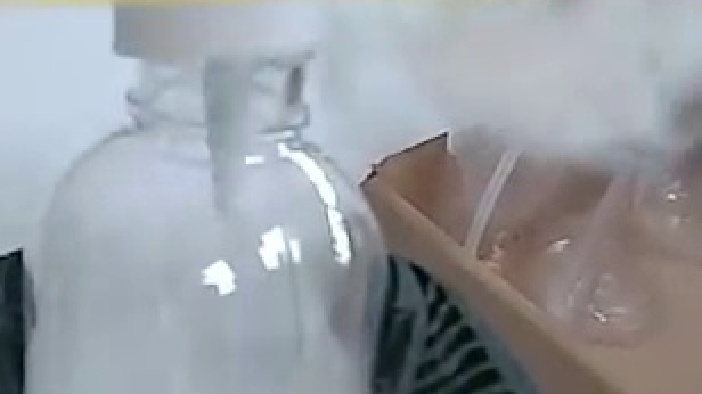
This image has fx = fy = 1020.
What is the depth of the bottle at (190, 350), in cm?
12.6
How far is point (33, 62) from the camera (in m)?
0.398
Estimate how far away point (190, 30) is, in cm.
11.4
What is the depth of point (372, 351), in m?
0.129
